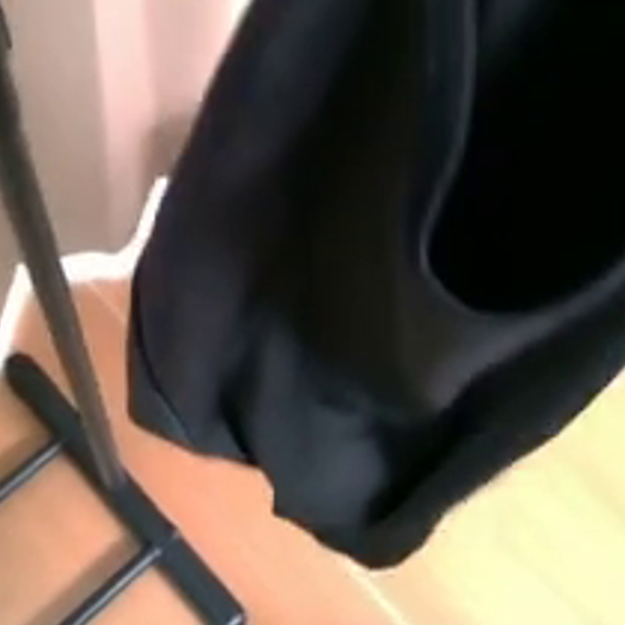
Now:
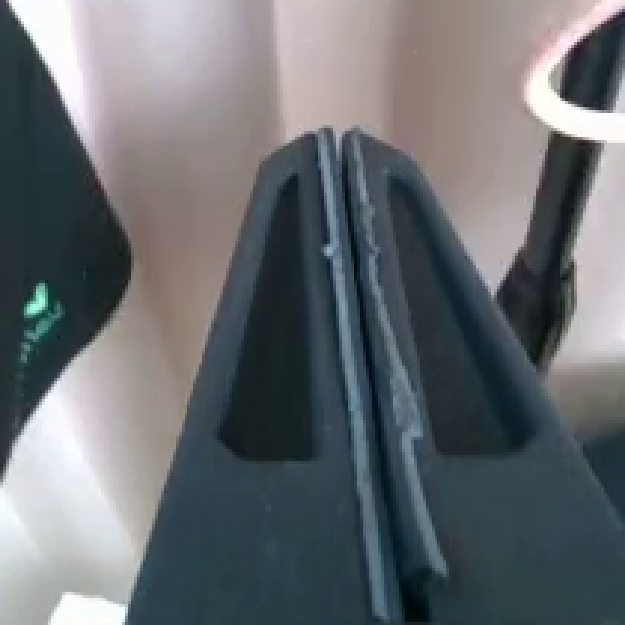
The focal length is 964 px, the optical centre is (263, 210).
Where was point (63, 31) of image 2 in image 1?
out of view
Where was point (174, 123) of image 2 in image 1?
out of view
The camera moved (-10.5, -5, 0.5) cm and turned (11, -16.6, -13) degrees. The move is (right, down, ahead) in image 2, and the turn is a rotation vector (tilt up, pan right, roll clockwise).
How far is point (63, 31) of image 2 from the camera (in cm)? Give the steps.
Match in image 1: out of view, so can't triangulate
Estimated depth ≈ 58.8 cm
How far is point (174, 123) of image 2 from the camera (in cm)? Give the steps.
Match in image 1: out of view, so can't triangulate
Estimated depth ≈ 66.3 cm
